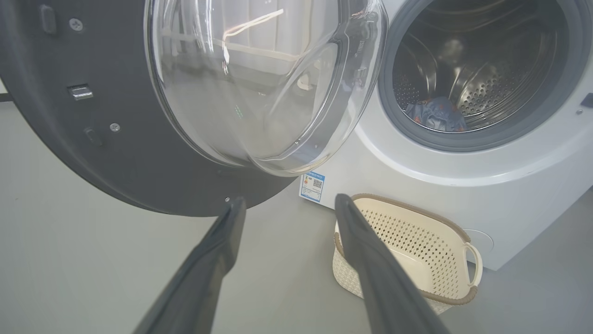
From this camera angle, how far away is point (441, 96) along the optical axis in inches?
23.83

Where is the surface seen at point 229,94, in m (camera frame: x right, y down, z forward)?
(-0.070, -0.073, 0.239)

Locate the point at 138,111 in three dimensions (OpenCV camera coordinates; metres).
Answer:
(-0.133, -0.044, 0.188)

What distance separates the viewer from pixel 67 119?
0.16 meters

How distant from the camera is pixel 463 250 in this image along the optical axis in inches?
18.59

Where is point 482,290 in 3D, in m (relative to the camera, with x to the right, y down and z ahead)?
(0.442, 0.299, 0.513)

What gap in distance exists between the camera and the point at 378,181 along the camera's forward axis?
0.55 m

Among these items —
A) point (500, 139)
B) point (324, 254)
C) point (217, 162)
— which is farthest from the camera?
point (324, 254)

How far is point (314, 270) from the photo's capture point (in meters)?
0.53

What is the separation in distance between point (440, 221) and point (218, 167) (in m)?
0.51

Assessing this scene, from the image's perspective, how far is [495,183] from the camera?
440 millimetres

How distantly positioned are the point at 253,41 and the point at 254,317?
48.0 cm

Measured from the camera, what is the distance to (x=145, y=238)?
22.23 inches

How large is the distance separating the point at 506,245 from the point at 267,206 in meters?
0.60

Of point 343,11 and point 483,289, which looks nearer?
point 343,11

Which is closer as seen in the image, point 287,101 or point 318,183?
point 287,101

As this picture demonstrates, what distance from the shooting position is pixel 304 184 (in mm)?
671

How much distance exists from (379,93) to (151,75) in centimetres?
41.4

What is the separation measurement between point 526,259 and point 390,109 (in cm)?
58.8

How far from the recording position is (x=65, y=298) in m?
0.43

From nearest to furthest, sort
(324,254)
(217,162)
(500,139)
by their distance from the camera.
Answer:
(217,162) < (500,139) < (324,254)

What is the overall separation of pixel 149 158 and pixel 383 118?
1.444ft

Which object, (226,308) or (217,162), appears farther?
(226,308)
